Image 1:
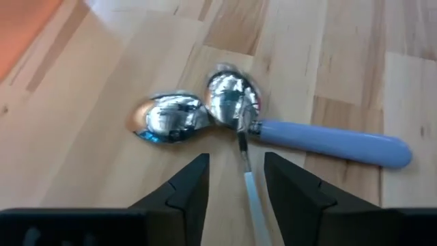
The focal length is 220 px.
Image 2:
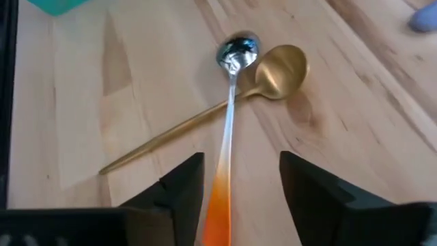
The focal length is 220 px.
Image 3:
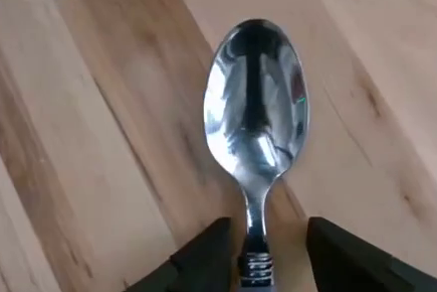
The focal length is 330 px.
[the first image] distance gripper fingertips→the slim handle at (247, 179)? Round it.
Measured from the fingertips, the slim handle at (247, 179) is 0.02 metres away.
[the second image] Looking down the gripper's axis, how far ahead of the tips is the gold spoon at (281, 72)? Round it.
The forward offset of the gold spoon at (281, 72) from the gripper's fingertips along the approach axis is 0.07 metres.
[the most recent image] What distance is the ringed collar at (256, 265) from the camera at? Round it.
The ringed collar at (256, 265) lies at roughly 0.10 metres from the camera.
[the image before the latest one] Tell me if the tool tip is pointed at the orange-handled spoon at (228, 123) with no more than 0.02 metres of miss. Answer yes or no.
yes
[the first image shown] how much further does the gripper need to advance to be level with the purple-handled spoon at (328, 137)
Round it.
Moving straight along its axis, the tool tip reaches the level of the purple-handled spoon at (328, 137) after 0.02 metres.
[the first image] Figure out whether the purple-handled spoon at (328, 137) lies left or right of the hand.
In the photo, the purple-handled spoon at (328, 137) is found to the right of the gripper.
